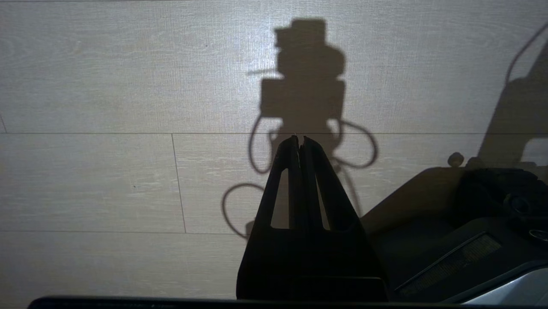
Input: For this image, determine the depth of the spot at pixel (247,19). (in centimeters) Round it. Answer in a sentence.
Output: The distance from the camera to the spot at pixel (247,19) is 40 centimeters.
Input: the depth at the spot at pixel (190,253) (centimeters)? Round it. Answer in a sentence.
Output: The range from the camera to the spot at pixel (190,253) is 54 centimeters.
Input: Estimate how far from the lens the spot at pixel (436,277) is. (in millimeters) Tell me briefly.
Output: The spot at pixel (436,277) sits 298 millimeters from the camera.
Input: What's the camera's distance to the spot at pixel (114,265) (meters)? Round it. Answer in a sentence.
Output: The spot at pixel (114,265) is at a depth of 0.56 meters.
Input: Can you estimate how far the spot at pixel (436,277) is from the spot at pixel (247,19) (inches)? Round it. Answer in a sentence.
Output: The distance separating the spot at pixel (247,19) and the spot at pixel (436,277) is roughly 16 inches.
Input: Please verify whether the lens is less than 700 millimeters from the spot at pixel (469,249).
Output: yes
